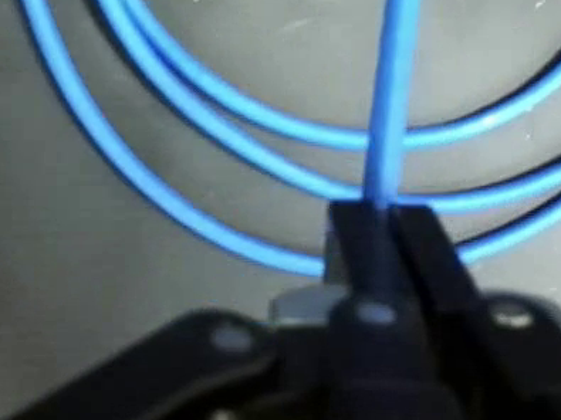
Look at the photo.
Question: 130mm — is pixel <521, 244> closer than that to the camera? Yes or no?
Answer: no

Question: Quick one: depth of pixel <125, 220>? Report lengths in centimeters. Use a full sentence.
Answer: Pixel <125, 220> sits 30.2cm from the camera.

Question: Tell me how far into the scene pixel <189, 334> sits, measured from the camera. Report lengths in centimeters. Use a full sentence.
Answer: From the lens, pixel <189, 334> is about 12.1cm away.

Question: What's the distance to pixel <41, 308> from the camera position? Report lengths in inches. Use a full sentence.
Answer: The estimated depth of pixel <41, 308> from the camera is 11.8in.

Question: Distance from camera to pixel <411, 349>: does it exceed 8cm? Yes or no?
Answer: yes

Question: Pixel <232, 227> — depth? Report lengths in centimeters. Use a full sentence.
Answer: Pixel <232, 227> appears at a camera distance of 30.7cm.

